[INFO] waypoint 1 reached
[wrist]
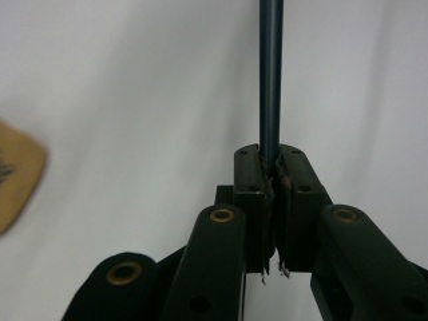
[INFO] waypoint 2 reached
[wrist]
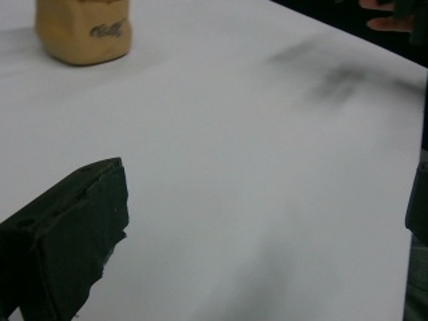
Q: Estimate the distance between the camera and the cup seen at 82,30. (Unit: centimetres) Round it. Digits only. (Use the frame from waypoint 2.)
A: 26
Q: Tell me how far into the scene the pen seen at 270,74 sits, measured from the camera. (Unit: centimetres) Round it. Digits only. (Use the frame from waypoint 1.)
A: 8
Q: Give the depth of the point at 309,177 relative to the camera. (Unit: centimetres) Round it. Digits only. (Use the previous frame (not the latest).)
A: 8
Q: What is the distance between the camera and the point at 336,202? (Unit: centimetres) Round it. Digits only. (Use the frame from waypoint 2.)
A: 21
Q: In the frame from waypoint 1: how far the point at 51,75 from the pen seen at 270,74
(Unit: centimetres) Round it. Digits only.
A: 25
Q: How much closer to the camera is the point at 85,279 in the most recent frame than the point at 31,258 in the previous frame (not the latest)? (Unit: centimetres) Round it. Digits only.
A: 14
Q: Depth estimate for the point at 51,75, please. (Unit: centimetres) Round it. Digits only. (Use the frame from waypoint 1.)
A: 27
